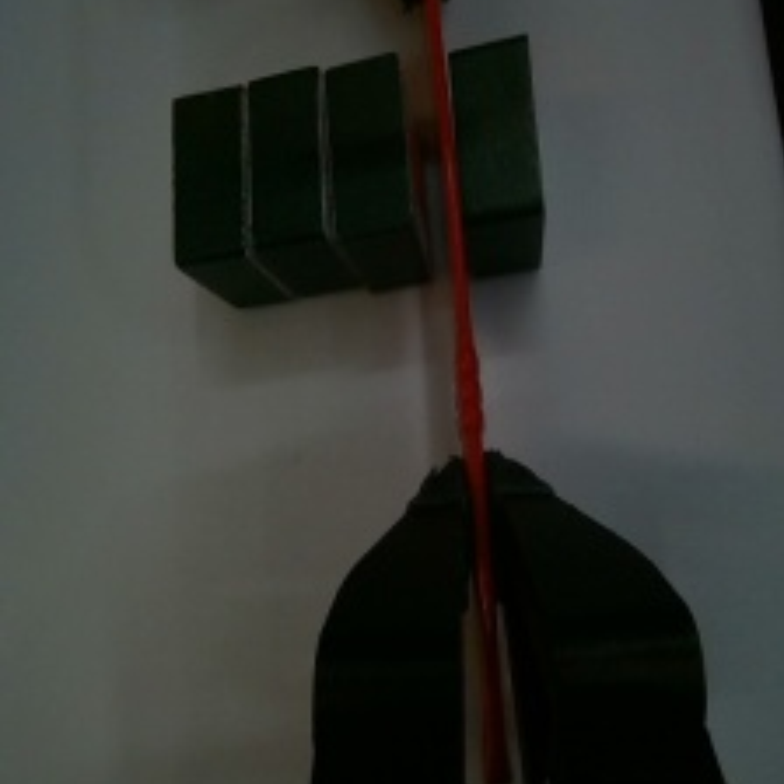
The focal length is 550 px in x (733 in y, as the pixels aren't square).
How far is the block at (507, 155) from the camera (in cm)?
12.9
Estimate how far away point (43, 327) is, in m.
0.184
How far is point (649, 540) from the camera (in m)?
0.155
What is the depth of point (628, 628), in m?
0.072
